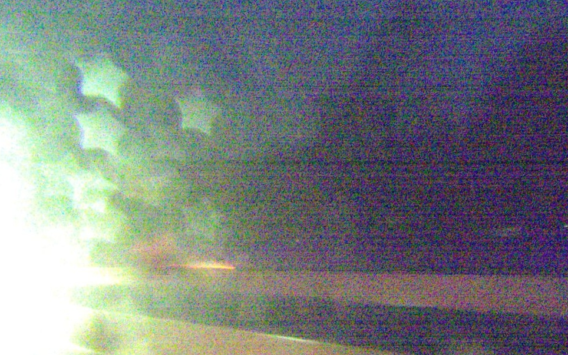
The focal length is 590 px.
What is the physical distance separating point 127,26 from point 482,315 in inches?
170

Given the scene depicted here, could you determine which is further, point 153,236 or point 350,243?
point 153,236

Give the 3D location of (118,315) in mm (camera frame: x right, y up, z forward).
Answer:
(-2752, -2278, 10215)

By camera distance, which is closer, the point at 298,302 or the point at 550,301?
the point at 550,301

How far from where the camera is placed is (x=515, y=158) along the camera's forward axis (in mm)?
37299

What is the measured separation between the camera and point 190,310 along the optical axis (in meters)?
8.59

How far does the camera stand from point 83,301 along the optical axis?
1137cm

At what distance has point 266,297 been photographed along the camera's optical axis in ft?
23.9

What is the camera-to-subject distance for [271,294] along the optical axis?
7252mm

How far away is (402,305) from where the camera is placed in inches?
223

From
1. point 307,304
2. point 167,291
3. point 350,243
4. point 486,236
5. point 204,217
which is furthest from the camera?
point 204,217

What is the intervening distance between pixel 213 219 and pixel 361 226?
2445 cm

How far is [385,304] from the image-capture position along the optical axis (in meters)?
5.83

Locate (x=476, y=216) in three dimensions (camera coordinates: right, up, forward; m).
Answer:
(1.79, -0.35, 5.28)

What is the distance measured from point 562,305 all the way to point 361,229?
1688 inches

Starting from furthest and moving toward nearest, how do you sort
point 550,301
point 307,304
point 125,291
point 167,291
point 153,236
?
point 153,236, point 125,291, point 167,291, point 307,304, point 550,301

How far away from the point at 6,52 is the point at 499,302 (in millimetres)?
4369

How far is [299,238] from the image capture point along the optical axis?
46866 mm

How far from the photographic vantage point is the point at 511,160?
37.4m

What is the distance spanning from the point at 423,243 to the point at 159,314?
33315 mm

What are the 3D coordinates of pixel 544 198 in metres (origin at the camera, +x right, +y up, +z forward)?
(16.04, -1.15, 34.59)

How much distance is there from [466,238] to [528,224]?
540 cm

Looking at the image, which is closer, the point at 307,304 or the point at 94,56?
the point at 94,56
